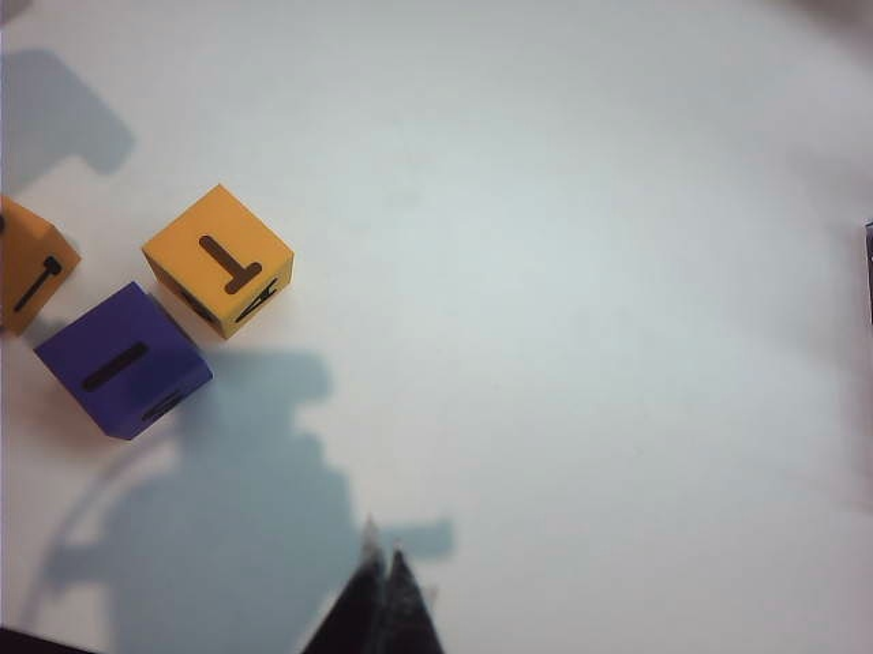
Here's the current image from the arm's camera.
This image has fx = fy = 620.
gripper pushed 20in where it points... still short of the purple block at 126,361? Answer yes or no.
no
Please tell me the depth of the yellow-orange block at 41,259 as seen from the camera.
12in from the camera.
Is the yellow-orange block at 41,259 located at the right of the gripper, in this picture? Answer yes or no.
no
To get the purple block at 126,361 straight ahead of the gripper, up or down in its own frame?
In the gripper frame, the vertical direction toward the purple block at 126,361 is down.
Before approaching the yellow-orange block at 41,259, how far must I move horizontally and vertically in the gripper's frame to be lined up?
It's 7in left and 2in down in the gripper's frame.
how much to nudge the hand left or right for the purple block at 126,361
Best guess: 5in left.
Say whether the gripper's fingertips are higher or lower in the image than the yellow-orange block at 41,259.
In the image, the gripper's fingertips appear lower than the yellow-orange block at 41,259.
